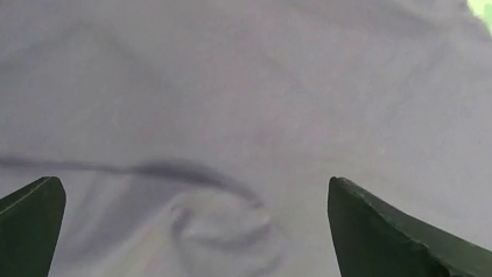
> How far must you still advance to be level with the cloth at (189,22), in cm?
around 12.4 centimeters
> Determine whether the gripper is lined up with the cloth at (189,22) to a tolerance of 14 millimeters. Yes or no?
no
